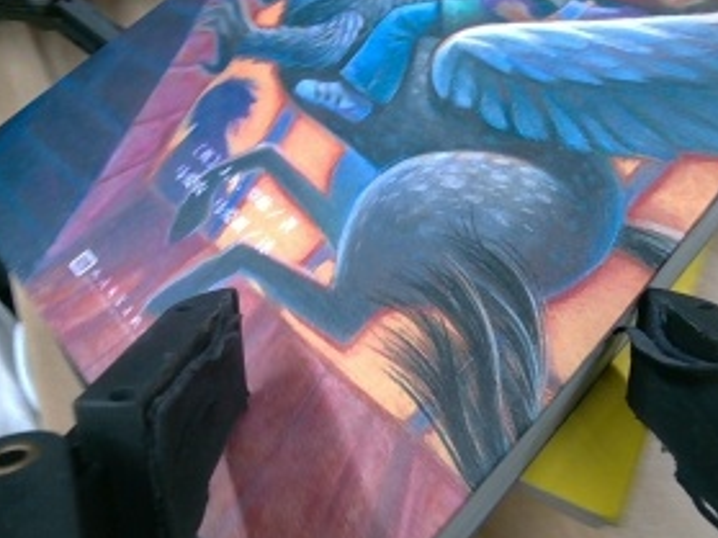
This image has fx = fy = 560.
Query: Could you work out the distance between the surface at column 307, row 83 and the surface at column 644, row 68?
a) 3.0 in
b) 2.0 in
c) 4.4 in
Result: a)
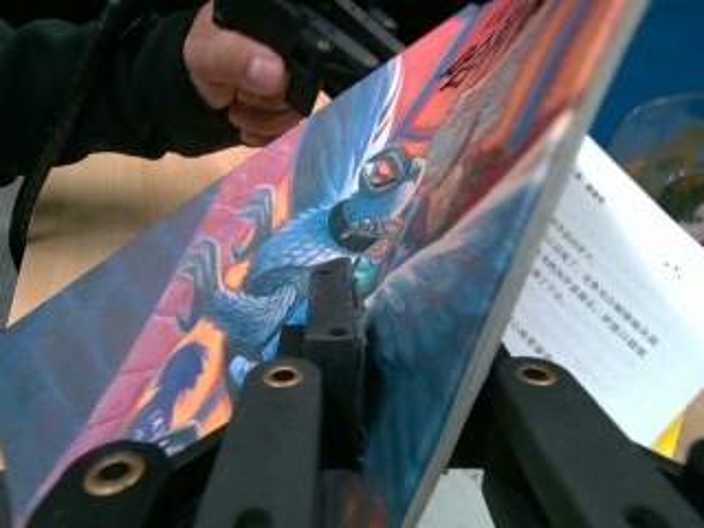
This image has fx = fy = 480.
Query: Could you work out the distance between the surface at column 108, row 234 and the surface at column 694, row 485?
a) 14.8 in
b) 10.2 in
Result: a)
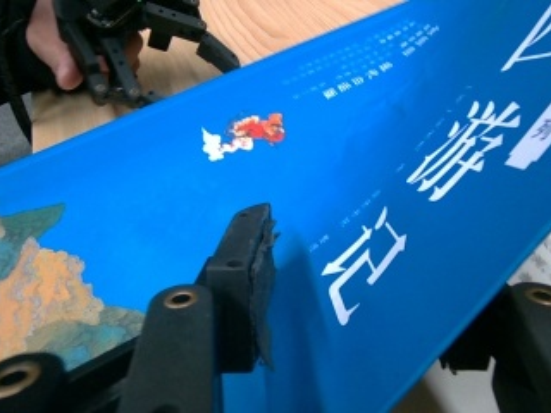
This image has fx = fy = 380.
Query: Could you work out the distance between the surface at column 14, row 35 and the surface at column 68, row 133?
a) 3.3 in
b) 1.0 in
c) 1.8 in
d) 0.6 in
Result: a)
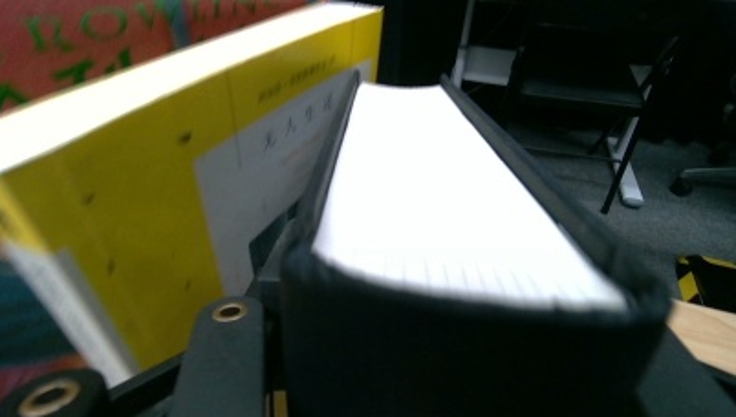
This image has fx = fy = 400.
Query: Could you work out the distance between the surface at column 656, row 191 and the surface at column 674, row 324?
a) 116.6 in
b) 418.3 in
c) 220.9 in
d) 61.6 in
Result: d)
